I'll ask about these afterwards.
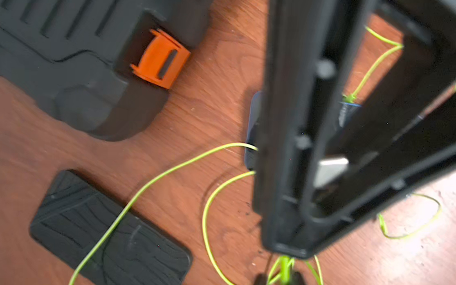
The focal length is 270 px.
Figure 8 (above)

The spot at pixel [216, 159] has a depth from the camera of 27 centimetres.
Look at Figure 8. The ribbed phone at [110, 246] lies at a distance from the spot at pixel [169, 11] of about 21 centimetres.
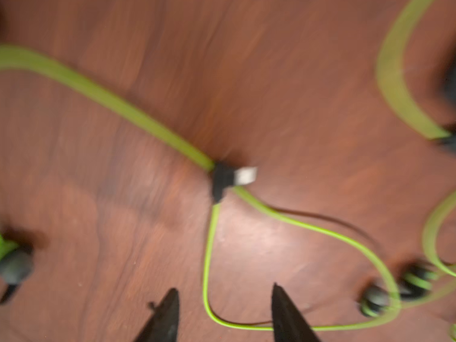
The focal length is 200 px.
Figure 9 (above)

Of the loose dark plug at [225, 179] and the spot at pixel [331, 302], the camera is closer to the loose dark plug at [225, 179].
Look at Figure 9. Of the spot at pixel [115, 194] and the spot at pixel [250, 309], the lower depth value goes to the spot at pixel [115, 194].
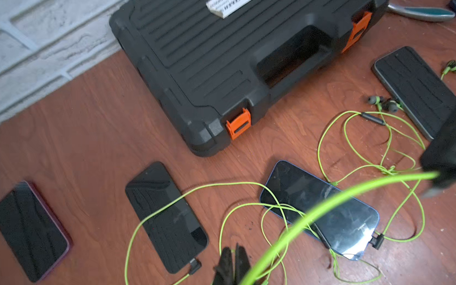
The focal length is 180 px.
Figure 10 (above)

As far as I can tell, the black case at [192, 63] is 27 centimetres from the camera.
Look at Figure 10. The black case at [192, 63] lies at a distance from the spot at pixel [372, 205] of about 32 centimetres.
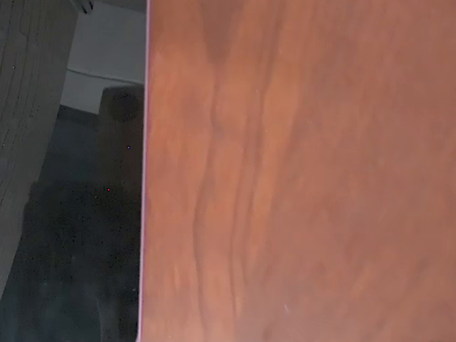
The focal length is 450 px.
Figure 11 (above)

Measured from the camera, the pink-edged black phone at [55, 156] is 17 centimetres away.
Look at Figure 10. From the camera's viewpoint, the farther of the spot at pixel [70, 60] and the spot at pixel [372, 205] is the spot at pixel [70, 60].
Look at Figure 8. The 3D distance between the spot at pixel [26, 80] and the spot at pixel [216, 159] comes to 15 centimetres.
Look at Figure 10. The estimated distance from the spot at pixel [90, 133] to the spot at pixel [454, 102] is 61 centimetres.
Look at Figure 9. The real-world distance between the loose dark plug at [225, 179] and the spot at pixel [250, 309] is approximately 11 centimetres.
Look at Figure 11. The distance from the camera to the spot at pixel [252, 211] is 19 centimetres.
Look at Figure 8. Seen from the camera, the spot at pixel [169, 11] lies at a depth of 20 centimetres.
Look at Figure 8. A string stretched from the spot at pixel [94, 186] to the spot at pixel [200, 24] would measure 18 centimetres.
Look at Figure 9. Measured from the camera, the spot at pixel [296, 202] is 12 centimetres away.
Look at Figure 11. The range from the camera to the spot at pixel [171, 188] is 19 centimetres.
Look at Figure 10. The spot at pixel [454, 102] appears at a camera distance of 27 centimetres.
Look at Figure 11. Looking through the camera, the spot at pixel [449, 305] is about 21 centimetres away.
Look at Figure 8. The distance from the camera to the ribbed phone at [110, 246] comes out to 29 centimetres.
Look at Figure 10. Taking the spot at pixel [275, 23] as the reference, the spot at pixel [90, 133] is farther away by 9 centimetres.
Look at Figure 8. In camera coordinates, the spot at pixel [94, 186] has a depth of 30 centimetres.
